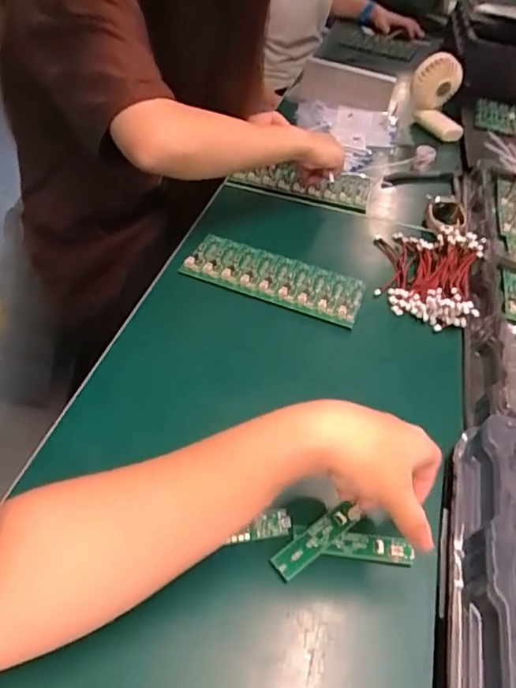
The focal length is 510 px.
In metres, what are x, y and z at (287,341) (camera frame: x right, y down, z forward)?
(0.033, -0.003, 0.572)

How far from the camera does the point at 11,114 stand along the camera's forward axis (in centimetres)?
67.5

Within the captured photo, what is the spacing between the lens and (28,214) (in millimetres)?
740

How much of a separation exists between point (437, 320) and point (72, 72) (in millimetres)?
461

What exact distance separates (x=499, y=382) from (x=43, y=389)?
0.965 meters

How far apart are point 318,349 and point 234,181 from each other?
29.4cm

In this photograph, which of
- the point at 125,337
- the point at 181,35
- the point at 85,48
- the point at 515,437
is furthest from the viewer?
the point at 125,337

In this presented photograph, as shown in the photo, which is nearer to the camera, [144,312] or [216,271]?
[216,271]

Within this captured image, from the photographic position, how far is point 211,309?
0.585 m

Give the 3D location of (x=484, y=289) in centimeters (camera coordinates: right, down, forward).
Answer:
(25.2, -6.0, 57.1)

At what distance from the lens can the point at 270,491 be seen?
28.5 cm

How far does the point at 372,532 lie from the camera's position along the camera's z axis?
36.6 centimetres

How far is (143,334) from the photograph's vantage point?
65.6cm

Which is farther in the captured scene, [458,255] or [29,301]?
[29,301]

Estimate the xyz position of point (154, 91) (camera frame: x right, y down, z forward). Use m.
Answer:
(-0.102, -0.248, 0.503)

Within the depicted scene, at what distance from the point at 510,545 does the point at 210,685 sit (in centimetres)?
19.9

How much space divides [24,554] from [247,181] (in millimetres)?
565

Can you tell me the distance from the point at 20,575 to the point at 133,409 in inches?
17.85

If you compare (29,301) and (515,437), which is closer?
(515,437)

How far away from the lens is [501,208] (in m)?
0.743

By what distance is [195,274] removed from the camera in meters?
0.555

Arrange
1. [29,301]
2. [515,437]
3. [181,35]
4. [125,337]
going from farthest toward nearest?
[29,301] → [125,337] → [181,35] → [515,437]

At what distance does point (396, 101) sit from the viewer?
3.118ft
